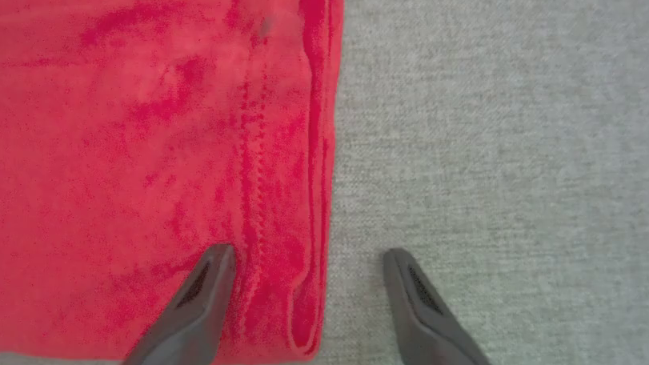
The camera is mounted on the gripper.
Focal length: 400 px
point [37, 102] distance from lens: 11.1 centimeters
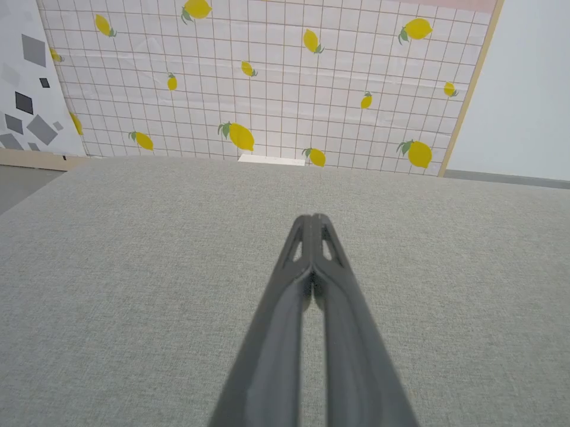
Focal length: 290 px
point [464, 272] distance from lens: 26.3 centimeters
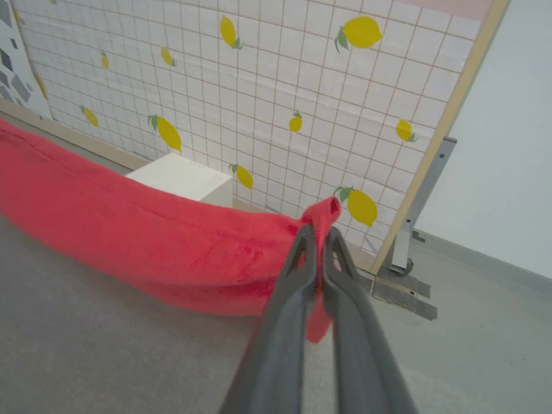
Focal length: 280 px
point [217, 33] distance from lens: 62.0 centimeters
